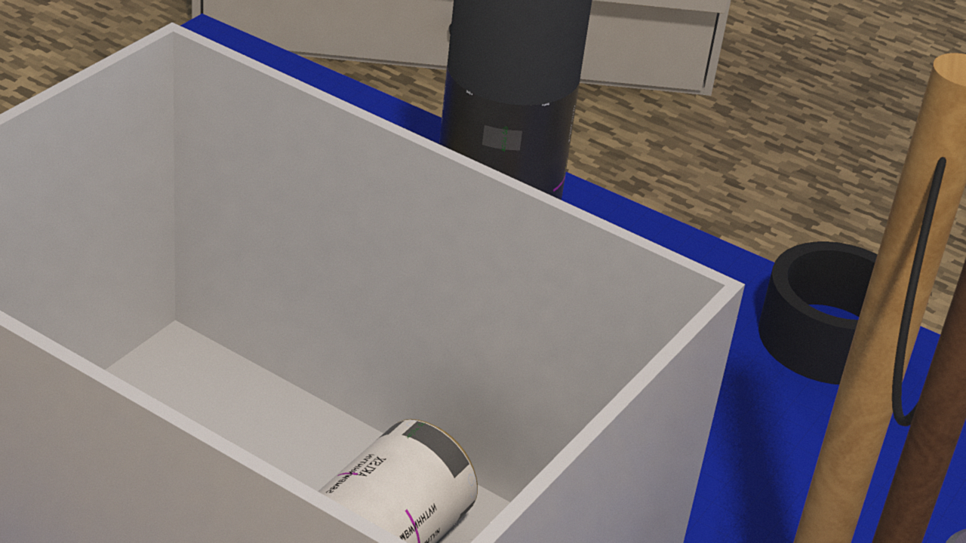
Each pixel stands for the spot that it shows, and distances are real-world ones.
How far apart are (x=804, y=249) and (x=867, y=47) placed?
1732mm

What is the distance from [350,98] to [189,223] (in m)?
0.328

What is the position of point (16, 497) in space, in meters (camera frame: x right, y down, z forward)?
(-0.231, 0.112, 0.877)

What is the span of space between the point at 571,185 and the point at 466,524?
1.230 feet

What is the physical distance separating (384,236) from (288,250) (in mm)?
81

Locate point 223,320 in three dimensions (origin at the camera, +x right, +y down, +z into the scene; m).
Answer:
(-0.166, 0.032, 1.136)

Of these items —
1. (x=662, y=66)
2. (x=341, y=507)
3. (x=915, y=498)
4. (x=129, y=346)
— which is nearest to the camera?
(x=915, y=498)

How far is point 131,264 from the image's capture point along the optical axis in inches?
43.15

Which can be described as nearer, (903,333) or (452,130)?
(903,333)

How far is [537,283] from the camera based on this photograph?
96.3 cm

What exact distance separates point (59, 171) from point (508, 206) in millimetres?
257

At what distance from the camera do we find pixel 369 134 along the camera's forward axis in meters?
0.983

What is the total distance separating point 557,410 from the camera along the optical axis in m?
1.001

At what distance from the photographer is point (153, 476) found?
0.798m

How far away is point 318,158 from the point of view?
101.5 centimetres

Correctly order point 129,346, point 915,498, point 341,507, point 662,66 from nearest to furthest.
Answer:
point 915,498 → point 341,507 → point 129,346 → point 662,66

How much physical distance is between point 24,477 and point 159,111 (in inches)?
10.86

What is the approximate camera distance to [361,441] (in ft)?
3.577

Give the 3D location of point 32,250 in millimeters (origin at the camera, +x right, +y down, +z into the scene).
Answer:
(-255, -12, 1007)

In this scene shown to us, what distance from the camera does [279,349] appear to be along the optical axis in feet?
3.665

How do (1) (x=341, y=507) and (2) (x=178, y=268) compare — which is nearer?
(1) (x=341, y=507)

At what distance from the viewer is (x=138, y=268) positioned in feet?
3.622
